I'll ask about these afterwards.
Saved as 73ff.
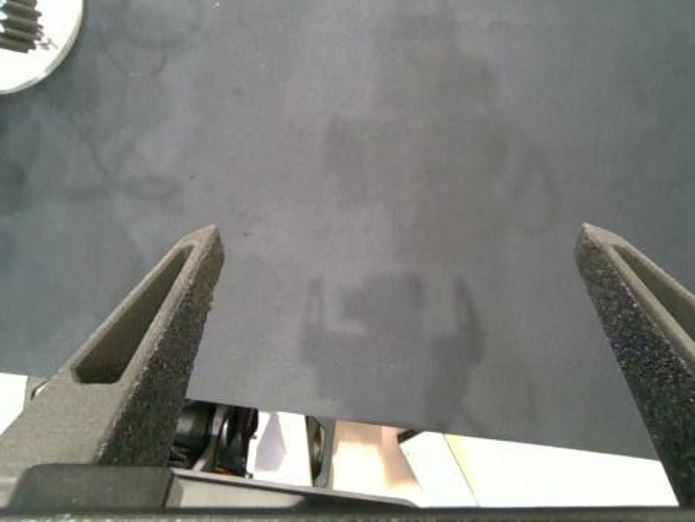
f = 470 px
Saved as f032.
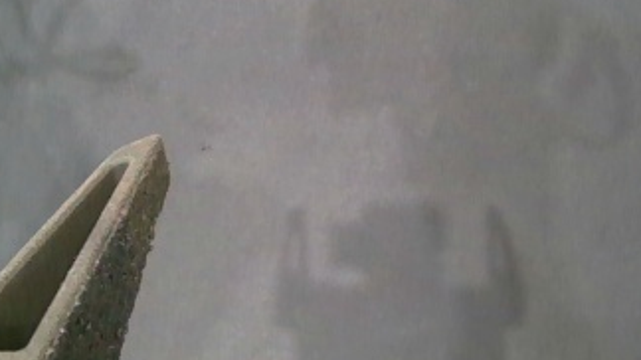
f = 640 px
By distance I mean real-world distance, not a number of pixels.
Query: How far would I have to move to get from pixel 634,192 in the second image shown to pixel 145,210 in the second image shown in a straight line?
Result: The 3D distance between pixel 634,192 in the second image shown and pixel 145,210 in the second image shown comes to 28.4 centimetres.
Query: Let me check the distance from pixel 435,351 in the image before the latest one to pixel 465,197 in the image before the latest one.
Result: Measured point to point, pixel 435,351 in the image before the latest one and pixel 465,197 in the image before the latest one are 11.2 centimetres apart.
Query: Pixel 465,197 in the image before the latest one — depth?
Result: The estimated depth of pixel 465,197 in the image before the latest one from the camera is 33.3 centimetres.
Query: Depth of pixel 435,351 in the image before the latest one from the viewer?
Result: The photo places pixel 435,351 in the image before the latest one at a depth of 33.5 centimetres.
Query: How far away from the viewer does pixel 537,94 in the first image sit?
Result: Looking through the camera, pixel 537,94 in the first image is about 33.0 centimetres away.
